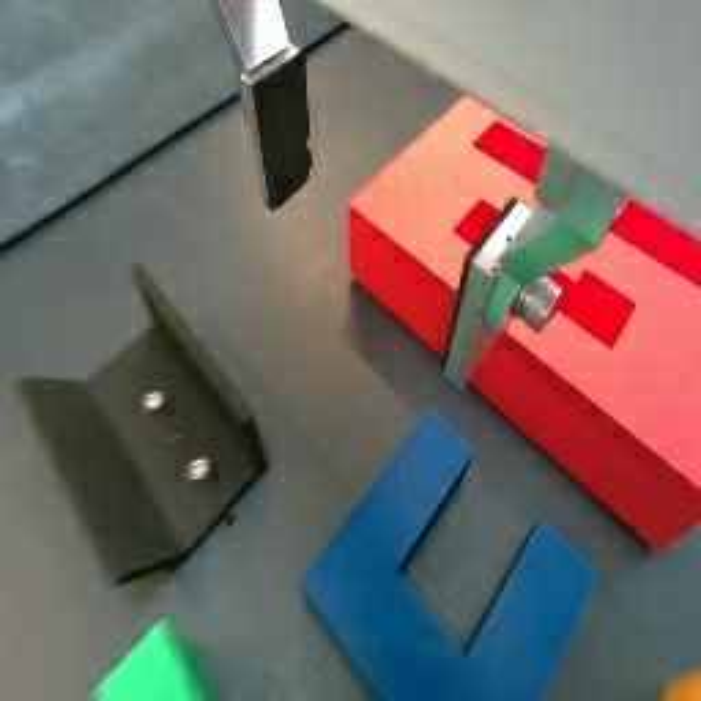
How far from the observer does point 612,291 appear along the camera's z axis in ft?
0.81

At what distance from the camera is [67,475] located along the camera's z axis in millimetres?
217

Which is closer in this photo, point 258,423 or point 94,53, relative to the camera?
point 258,423

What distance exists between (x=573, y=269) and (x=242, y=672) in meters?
0.26

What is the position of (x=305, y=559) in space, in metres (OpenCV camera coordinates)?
(-0.020, 0.086, 0.233)

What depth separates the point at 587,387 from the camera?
8.48 inches

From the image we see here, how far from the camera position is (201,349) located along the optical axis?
0.24 m

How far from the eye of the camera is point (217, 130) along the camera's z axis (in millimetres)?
419

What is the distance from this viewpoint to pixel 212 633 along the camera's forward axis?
0.713 feet

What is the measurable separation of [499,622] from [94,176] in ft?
1.32

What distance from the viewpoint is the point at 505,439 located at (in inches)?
10.34

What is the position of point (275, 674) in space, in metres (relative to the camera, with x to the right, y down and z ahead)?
(-0.033, 0.120, 0.208)

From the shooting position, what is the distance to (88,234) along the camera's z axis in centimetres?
35.6

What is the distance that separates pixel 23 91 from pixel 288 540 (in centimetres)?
35.6

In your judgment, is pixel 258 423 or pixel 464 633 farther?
pixel 258 423

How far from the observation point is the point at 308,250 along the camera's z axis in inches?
13.42

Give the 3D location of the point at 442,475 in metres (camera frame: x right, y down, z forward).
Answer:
(0.052, 0.049, 0.222)

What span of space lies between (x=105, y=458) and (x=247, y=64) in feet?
0.61

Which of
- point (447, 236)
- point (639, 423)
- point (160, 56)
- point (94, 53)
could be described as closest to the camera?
point (639, 423)

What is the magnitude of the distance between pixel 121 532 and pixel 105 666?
5.1 cm

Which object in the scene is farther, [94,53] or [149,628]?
[94,53]

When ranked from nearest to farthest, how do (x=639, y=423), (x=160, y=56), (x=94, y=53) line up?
(x=639, y=423)
(x=94, y=53)
(x=160, y=56)

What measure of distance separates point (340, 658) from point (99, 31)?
43.0 centimetres
